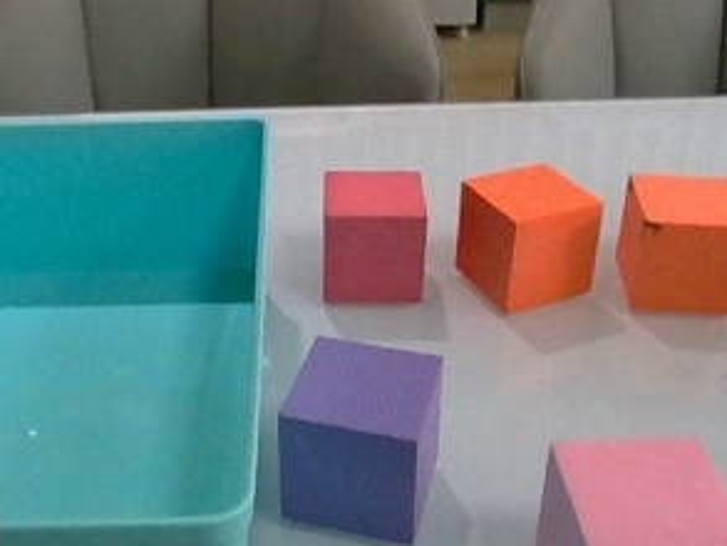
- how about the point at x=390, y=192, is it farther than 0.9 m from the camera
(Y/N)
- N.
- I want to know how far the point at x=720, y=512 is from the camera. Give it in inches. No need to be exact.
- Its depth is about 14 in.
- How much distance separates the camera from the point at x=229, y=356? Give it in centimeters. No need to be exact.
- The camera is 55 cm from the point at x=229, y=356.
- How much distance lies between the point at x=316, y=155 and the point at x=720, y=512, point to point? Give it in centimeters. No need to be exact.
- It comes to 49 cm.
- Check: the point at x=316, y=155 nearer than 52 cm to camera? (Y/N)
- N.
